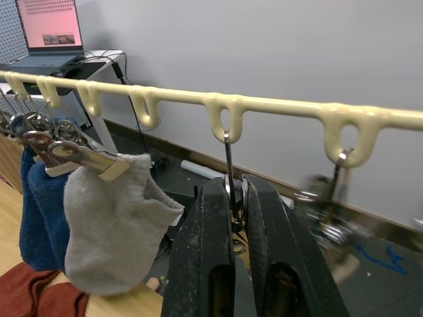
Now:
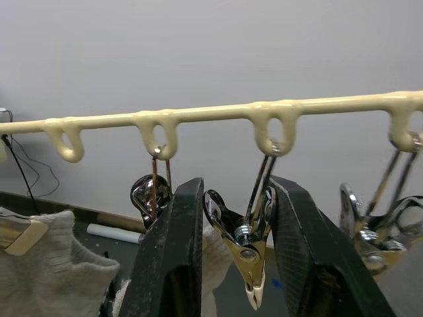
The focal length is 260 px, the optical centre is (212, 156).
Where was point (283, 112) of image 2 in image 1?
moved
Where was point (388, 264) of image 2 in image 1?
moved
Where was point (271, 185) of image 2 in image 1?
on the gripper
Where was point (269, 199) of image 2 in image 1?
on the gripper
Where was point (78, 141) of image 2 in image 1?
moved
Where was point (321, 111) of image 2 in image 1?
moved
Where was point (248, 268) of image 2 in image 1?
moved
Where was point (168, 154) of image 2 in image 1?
moved
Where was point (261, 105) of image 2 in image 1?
moved
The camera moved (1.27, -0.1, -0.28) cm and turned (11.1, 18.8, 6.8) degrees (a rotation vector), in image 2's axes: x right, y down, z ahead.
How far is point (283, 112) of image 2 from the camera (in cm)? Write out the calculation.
Match in image 1: it moved, so can't triangulate
Depth by eye ≈ 8.7 cm
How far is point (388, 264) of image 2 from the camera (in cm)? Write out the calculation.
Match in image 1: it moved, so can't triangulate
Depth by eye ≈ 9.8 cm
